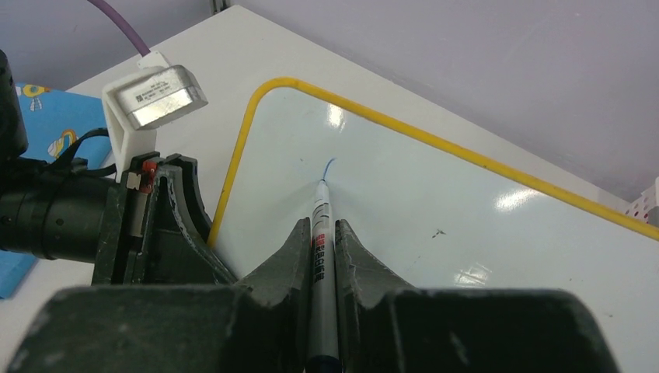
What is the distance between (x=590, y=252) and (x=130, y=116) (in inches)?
10.67

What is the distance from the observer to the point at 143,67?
0.195 metres

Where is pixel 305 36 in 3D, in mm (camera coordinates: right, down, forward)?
(-44, -301, 665)

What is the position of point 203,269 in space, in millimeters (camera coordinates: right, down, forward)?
(-80, 52, 214)

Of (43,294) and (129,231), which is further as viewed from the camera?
(43,294)

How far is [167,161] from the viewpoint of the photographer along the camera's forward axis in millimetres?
221

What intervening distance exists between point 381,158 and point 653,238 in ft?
0.503

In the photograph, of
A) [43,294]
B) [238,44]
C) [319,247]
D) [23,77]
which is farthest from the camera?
[238,44]

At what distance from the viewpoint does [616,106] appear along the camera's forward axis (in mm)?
457

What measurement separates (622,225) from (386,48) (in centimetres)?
48.5

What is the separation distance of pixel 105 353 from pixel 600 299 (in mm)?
247

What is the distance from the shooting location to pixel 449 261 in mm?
203

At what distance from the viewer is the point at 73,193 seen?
19.9 cm

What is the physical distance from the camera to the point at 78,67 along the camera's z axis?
1.803ft

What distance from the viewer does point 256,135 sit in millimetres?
209

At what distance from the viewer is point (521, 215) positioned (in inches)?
7.59

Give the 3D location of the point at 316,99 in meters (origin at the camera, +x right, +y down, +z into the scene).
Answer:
(-0.007, -0.053, 0.200)

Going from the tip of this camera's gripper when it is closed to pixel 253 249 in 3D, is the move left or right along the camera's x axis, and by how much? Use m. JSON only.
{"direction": "left", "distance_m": 0.049}

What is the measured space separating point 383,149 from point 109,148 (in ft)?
1.342

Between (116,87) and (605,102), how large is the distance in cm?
57.7

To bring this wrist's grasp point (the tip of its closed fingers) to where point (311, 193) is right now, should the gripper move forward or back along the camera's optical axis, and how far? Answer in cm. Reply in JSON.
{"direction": "forward", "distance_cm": 6.6}

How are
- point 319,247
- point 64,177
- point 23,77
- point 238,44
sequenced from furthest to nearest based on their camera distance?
point 238,44, point 23,77, point 64,177, point 319,247

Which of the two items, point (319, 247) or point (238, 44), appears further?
point (238, 44)

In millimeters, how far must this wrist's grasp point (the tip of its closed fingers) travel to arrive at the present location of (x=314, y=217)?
12

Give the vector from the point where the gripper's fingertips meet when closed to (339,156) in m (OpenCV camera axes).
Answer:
(0.009, -0.036, 0.056)

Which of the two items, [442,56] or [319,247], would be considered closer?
[319,247]

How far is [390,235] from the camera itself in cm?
20.8
